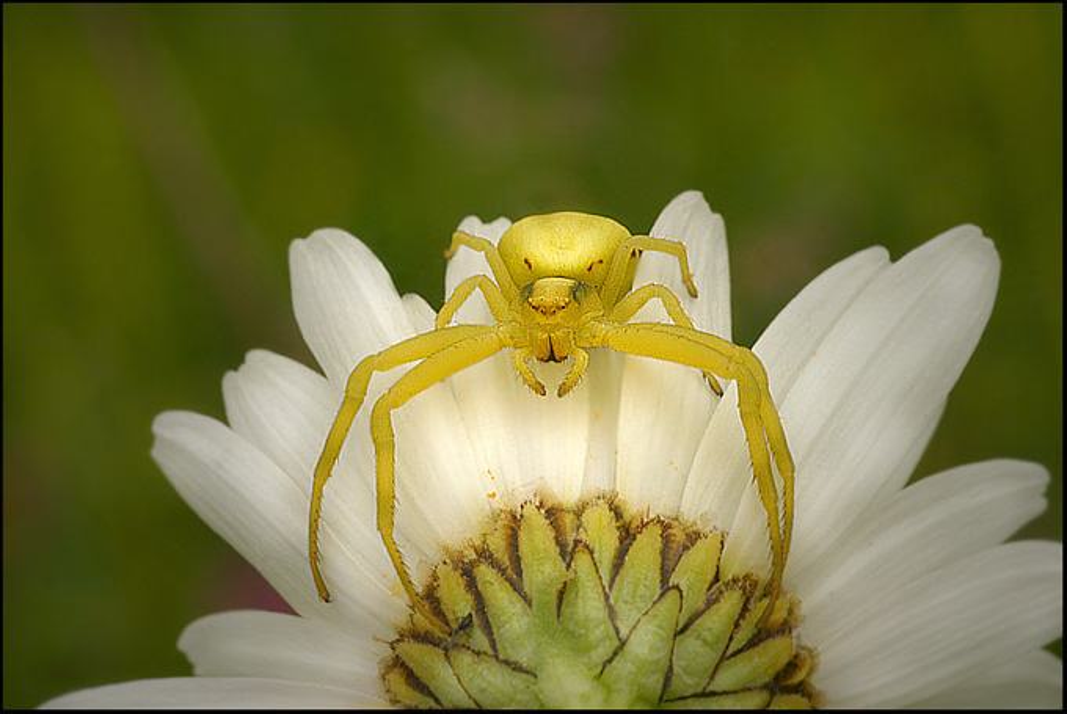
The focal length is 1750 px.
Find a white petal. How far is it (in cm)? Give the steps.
Location: (877, 386)
Edge pixels: (742, 559), (975, 229)
Apparent size = √((975 − 742)² + (559 − 229)²) = 404 px
Actual size ≈ 1.4 cm
Depth = focal length × actual size ÷ apparent size = 1750 × 1.4 ÷ 404 = 6.1 cm
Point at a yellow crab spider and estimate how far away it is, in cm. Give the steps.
Location: (557, 325)
Edge pixels: (350, 377), (746, 349)
Apparent size = √((746 − 350)² + (377 − 349)²) = 397 px
Actual size ≈ 1.6 cm
Depth = focal length × actual size ÷ apparent size = 1750 × 1.6 ÷ 397 = 7.1 cm
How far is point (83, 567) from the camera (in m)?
0.09
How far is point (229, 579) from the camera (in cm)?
8.6
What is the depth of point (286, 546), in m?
0.06
